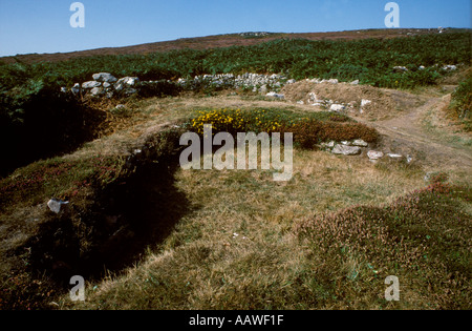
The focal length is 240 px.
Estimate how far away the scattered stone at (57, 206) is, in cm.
387.9
